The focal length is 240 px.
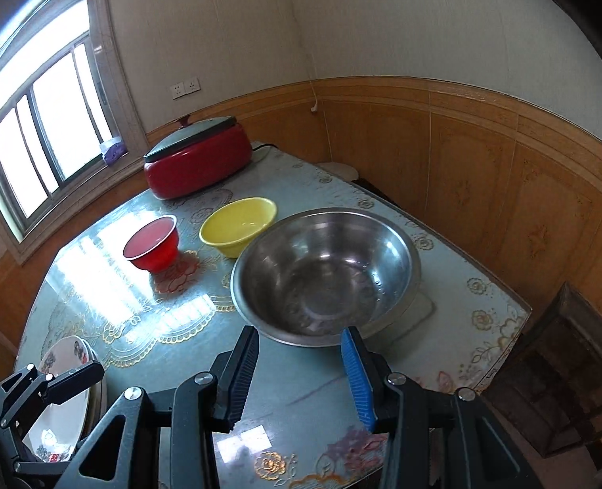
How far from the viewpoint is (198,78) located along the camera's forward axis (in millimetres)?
1100

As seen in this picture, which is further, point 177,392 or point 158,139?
point 158,139

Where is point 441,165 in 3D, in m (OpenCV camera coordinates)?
(0.623, -0.369, 0.917)

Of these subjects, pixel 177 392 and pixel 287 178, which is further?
pixel 287 178

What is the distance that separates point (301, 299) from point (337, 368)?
8.8 centimetres

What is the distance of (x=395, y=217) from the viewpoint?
13.71 inches

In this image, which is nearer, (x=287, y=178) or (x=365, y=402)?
(x=365, y=402)

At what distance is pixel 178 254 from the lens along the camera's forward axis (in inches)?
15.30

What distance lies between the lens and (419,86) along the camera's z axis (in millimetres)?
800

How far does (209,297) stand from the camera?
0.296m

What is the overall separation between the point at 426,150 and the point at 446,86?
341 mm

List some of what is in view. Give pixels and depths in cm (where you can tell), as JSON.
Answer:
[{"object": "steel bowl", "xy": [325, 274], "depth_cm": 27.9}, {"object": "red lidded cooker", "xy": [197, 162], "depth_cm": 54.4}, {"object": "red bowl", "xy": [152, 244]}, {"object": "yellow bowl", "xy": [237, 224], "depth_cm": 38.6}, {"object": "round table", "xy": [313, 391], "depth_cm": 18.3}]

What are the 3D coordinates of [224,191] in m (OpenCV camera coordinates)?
(-0.180, -0.128, 0.549)

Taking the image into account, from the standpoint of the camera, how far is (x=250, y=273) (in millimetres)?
243

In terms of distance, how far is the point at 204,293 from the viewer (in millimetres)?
302

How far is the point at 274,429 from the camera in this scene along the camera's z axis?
160 millimetres

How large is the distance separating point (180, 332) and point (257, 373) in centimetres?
12.0

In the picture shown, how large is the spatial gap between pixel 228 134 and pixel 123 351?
0.540 metres
